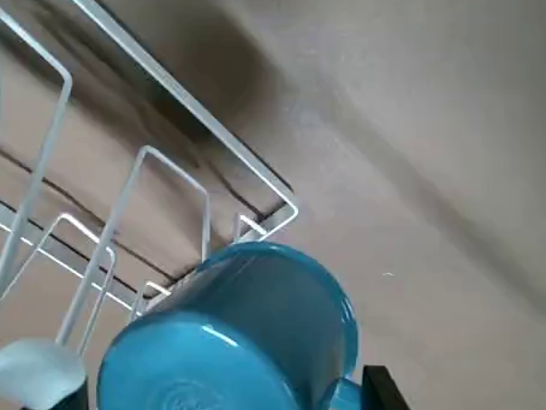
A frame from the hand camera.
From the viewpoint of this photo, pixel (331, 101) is 9 in away.
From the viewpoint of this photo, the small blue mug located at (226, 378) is 5 in away.
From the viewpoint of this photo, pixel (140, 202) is 10 in away.
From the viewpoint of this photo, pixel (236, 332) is 5 in away.
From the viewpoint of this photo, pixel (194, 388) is 5 in away.
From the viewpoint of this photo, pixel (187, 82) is 9 in away.
